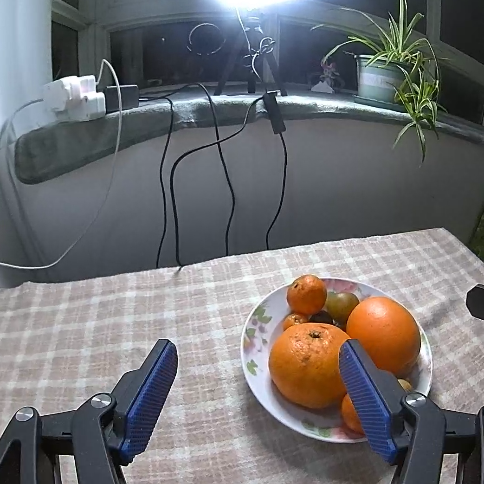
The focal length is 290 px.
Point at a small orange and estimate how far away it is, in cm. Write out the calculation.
Position in the image: (306, 294)
Edge pixels: (287, 289), (326, 299)
Apparent size = √((326 − 287)² + (299 − 289)²) = 40 px
Actual size ≈ 3.8 cm
Distance = focal length × actual size / apparent size = 290 × 3.8 / 40 = 27.6 cm
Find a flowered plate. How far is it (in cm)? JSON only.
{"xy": [262, 328], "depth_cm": 26.1}
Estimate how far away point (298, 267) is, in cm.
37.3
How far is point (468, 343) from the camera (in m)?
0.262
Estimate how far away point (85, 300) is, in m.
0.311
